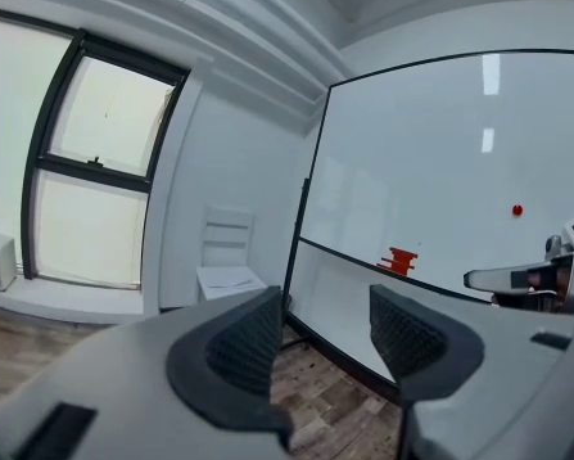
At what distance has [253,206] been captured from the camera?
1511 mm

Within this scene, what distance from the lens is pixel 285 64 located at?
3.855ft

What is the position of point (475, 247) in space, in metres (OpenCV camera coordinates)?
(0.560, 0.080, 0.428)

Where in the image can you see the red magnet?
[516, 210]

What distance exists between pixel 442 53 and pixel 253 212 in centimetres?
173.7

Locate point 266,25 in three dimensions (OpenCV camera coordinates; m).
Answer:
(-0.195, -1.208, 0.801)

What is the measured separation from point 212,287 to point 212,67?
141.5 cm

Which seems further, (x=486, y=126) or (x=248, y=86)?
(x=248, y=86)

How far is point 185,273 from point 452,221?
1.530 metres

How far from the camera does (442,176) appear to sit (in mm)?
504

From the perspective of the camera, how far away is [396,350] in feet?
0.228

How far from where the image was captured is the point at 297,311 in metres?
1.545

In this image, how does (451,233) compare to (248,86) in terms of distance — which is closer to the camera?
(451,233)

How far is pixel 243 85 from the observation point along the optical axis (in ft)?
3.921

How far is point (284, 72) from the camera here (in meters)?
1.265

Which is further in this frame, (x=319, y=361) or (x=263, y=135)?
(x=263, y=135)

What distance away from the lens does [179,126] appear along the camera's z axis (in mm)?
1066

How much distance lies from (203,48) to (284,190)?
1241mm
